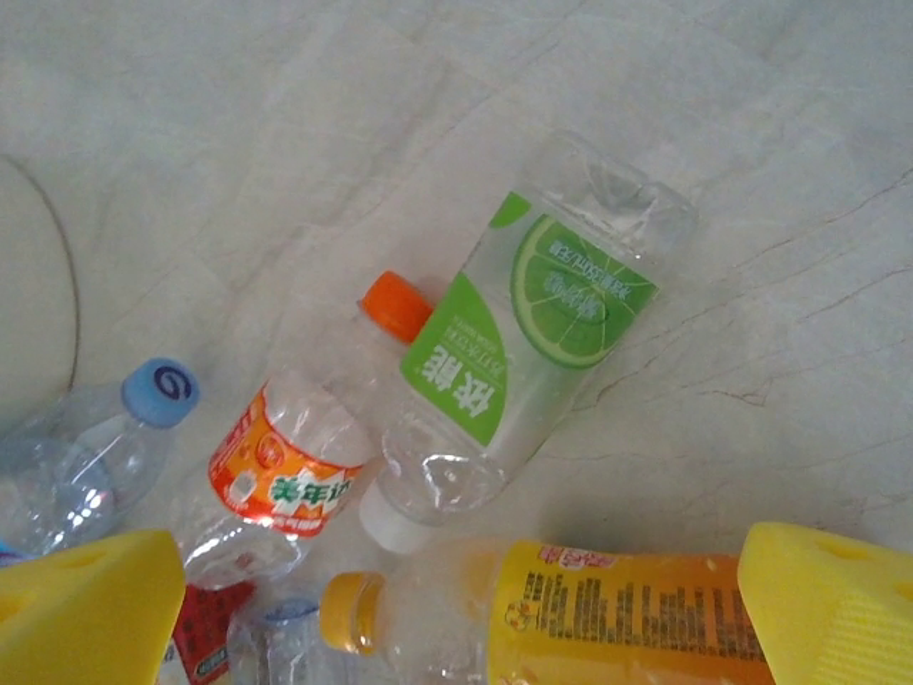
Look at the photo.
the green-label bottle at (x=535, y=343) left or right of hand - Right
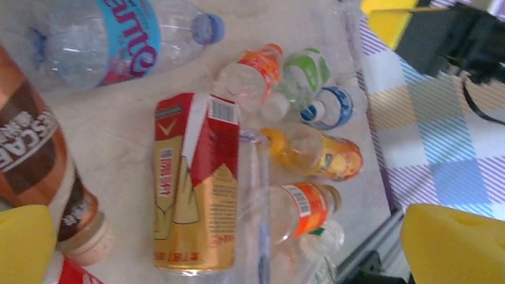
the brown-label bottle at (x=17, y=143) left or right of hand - Left
